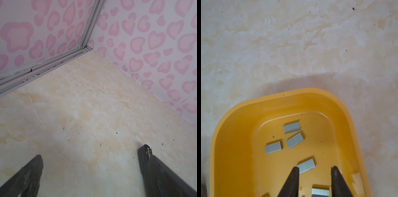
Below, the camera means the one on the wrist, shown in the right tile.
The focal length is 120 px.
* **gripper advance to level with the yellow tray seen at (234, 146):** 6 cm
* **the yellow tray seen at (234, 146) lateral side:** Left
